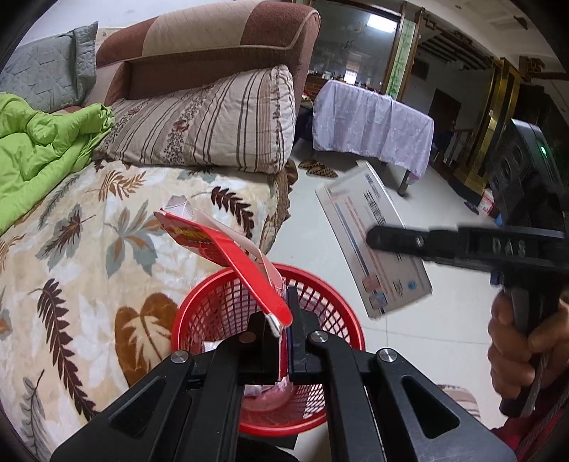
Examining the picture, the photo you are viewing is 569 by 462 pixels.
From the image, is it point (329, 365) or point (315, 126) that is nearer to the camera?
point (329, 365)

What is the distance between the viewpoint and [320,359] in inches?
2.83

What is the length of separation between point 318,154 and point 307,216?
1.03 meters

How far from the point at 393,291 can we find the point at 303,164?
171.1cm

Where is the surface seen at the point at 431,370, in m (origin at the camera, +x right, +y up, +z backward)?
(0.568, -0.512, -0.581)

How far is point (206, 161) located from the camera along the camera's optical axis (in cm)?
45.3

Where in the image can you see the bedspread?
[71, 249]

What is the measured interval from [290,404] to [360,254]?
290mm

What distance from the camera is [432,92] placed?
9.331 feet

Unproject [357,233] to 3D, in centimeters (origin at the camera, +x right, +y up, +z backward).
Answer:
(5.6, 0.3, -15.8)

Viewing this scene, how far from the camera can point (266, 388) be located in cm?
29.8

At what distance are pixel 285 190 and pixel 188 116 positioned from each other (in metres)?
0.35

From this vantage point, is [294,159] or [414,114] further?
[294,159]

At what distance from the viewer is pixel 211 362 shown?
6.5cm

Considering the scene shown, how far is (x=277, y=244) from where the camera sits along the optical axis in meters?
0.97

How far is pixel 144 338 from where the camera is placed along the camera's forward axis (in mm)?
183

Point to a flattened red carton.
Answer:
[228,256]

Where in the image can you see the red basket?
(210, 313)

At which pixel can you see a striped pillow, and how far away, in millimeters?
(213,121), 451 millimeters

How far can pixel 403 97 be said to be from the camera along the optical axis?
2.26 m

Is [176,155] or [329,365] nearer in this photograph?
[329,365]
